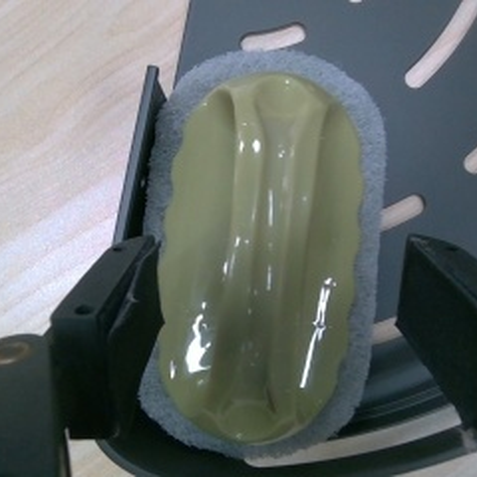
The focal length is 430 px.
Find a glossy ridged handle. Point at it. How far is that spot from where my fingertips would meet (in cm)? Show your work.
Where the fingertips would meet: pixel (275, 267), depth: about 11.4 cm
Glossy ridged handle: pixel (257, 281), depth: about 12.3 cm
Forward = object depth - fingertip depth = 12.3 - 11.4 = 0.9 cm
Right of the fingertips: about -0.4 cm
Down from the fingertips: about 0.5 cm
Total distance = sqrt(forward^2 + right^2 + down^2) = sqrt(0.9^2 + (-0.4)^2 + 0.5^2) = 1.1 cm
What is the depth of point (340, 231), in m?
0.134
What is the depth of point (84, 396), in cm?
7.3
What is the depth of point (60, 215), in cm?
16.8
